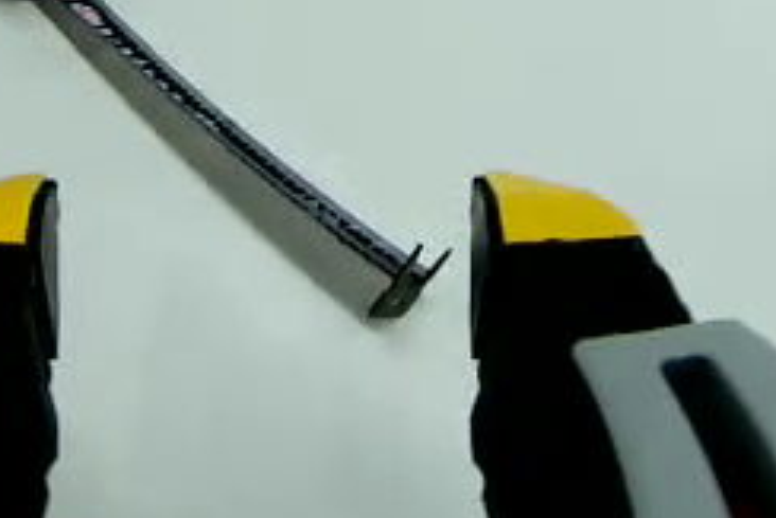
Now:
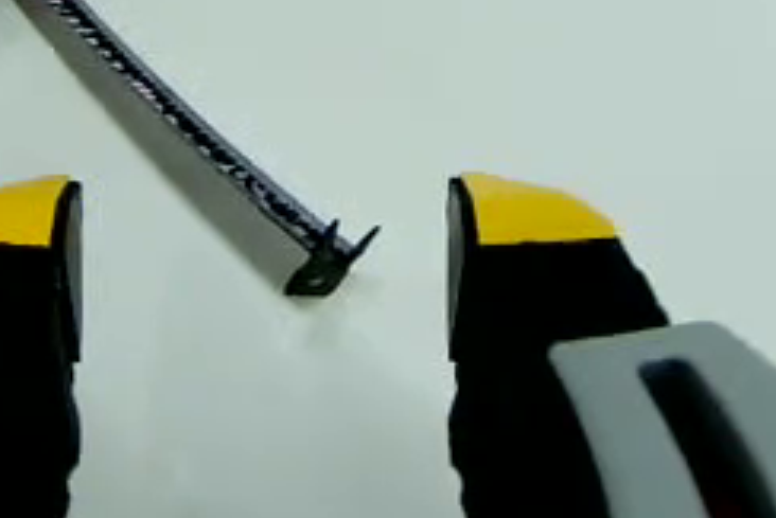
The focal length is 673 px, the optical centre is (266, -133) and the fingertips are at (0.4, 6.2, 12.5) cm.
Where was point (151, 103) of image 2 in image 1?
[211, 132]
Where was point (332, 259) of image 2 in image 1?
[409, 282]
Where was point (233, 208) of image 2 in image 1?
[299, 232]
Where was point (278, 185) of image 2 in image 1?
[348, 212]
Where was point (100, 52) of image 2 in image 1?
[156, 83]
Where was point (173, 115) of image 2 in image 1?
[235, 144]
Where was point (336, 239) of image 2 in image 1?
[416, 264]
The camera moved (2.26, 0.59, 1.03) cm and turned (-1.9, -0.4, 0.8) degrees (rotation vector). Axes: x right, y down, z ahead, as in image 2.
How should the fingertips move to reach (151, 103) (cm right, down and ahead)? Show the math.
Same point in image 1: (211, 132)
Lens distortion: large, but it mostly cancels out here
Without the rotation = (211, 132) rotated by (1.9, 0.4, -0.8) degrees = (220, 107)
Parallax in x = 220 - 151 = 69 px
Pixels from centre = 220 - 266 = -46 px
Depth = (focal length · move right - pixels from centre · move ahead) / parallax = (673 · 2.26 - (-46) · 1.03) / 69 = (1520.98 - (-47.38)) / 69 = 1568.36 / 69 = 22.7 cm
Right of the camera ≈ -4.1 cm
Down from the camera ≈ 8.4 cm
Offset = (right, down, depth) - fingertips = (-4.1, 8.4, 22.7) - (0.4, 6.2, 12.5) = (-4.5, 2.2, 10.2) cm
Would the fingertips close on that exact spot? no
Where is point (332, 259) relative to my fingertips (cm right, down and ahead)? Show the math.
Same point in image 1: (409, 282)
Lens distortion: too large to triangulate
Depth ≈ 15.6 cm
Right of the camera ≈ 1.7 cm
Down from the camera ≈ 10.4 cm
Offset = (right, down, depth) - fingertips = (1.7, 10.4, 15.6) - (0.4, 6.2, 12.5) = (1.3, 4.2, 3.1) cm
Would the fingertips close on that exact spot? no
